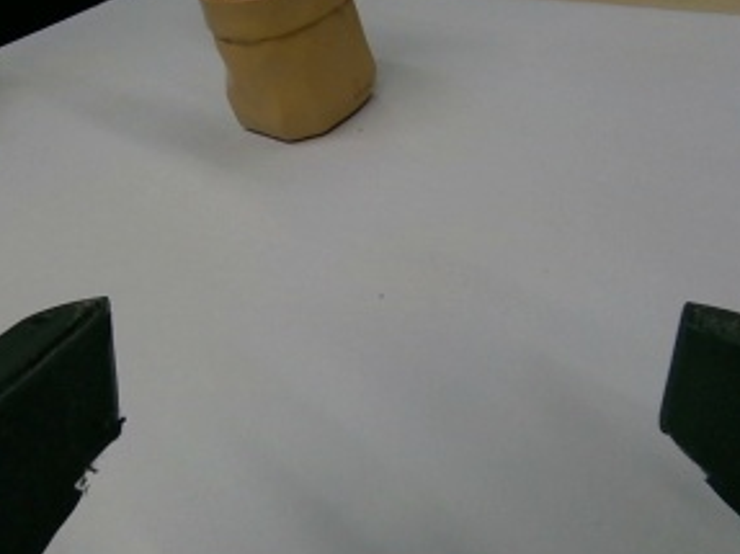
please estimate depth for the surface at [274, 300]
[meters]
0.220m
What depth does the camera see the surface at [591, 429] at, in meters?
0.165m
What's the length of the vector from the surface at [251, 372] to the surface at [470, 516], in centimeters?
8.7cm
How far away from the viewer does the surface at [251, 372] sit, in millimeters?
196mm
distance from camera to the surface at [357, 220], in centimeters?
24.8cm
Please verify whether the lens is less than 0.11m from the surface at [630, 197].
no
